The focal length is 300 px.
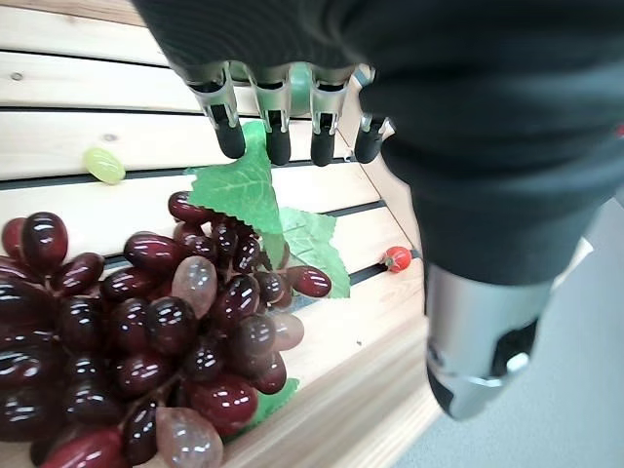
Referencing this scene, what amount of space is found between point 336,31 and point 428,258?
0.172ft

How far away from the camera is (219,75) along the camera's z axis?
0.107 meters

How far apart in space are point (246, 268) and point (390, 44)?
0.138 meters

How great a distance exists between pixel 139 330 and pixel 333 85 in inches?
5.33

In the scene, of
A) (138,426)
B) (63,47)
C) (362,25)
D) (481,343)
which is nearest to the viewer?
(362,25)

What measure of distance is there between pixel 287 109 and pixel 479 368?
0.129m

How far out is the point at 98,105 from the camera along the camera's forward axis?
9.63 inches

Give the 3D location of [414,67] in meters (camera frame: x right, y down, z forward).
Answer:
(0.016, -0.031, 0.052)

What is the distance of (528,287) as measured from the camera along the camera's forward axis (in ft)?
0.217

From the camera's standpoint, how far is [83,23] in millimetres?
277

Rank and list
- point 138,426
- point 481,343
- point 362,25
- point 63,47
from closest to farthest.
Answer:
point 362,25 < point 481,343 < point 138,426 < point 63,47

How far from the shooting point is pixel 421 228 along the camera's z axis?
0.073 meters

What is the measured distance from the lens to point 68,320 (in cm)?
13.9

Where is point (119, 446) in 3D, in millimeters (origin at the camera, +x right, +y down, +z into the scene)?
(-81, 80, 126)

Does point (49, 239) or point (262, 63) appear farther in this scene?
point (49, 239)

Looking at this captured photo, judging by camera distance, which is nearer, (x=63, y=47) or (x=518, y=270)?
(x=518, y=270)

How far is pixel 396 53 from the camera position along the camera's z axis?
0.170 ft

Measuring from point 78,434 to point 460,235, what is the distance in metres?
0.161

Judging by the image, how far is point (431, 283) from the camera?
79 millimetres

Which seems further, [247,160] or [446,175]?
[247,160]

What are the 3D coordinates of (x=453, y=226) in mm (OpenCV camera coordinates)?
(29, -5, 64)

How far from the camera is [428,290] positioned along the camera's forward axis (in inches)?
3.20
